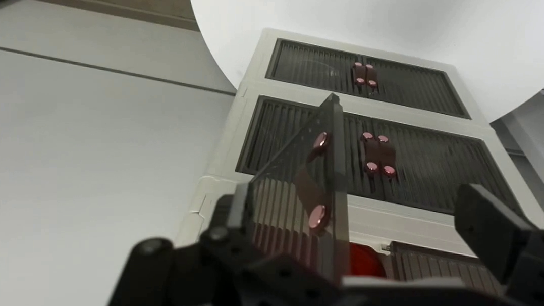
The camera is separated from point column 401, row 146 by 59.9 cm.
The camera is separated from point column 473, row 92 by 91.0 cm.
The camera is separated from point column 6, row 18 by 139.4 cm.
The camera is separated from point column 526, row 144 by 101.5 cm.
